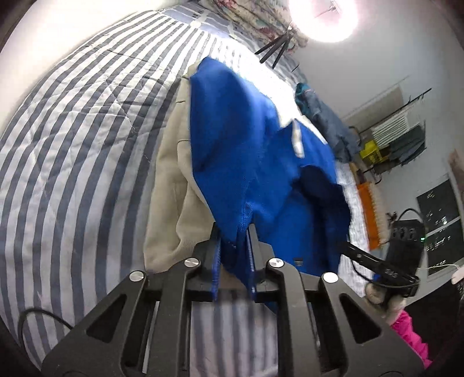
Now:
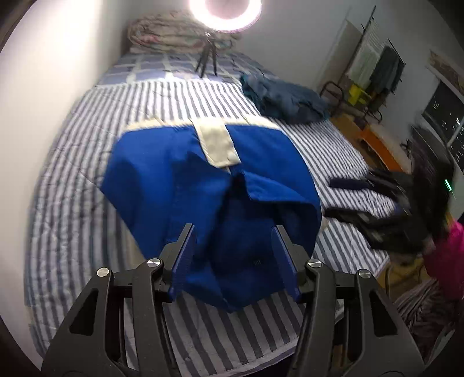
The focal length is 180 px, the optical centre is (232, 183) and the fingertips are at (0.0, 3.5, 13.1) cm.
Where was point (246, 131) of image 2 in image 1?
[309, 134]
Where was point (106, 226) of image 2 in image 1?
[121, 178]
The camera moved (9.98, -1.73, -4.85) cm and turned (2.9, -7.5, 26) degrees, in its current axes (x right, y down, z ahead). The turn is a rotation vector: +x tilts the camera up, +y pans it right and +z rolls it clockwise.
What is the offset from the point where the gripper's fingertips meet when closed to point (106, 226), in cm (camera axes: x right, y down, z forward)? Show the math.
In image 1: (121, 178)
Lens distortion: too large to triangulate
Depth: about 19.3 cm
Right of the camera: about -16.9 cm
Down from the camera: about 5.9 cm
Offset = (right, down, depth) - fingertips = (-16.9, 5.9, 19.3) - (0.0, 3.5, 13.1) = (-16.9, 2.4, 6.2) cm
Is that point where the fingertips would close? no
